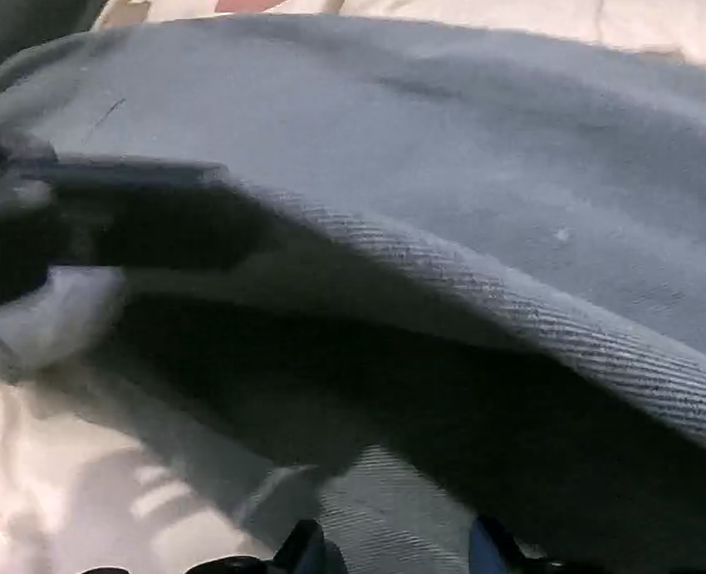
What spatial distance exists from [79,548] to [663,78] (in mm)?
318

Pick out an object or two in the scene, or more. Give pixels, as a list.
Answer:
- jeans (572, 225)

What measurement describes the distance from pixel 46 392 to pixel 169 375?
9.7cm

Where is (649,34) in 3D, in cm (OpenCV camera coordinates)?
(14.5, -13.5, 27.0)

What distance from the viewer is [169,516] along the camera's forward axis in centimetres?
20.3

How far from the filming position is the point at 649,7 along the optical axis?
287mm

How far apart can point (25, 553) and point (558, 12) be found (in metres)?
0.387

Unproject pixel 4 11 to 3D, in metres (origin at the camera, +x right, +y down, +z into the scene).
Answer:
(-0.340, -0.283, 0.490)

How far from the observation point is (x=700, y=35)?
0.841 ft

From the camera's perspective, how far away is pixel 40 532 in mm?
236

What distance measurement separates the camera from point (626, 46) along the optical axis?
27.0 centimetres

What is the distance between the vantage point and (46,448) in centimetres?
26.6

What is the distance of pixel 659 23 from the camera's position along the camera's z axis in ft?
0.896

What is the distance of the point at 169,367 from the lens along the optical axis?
244 mm
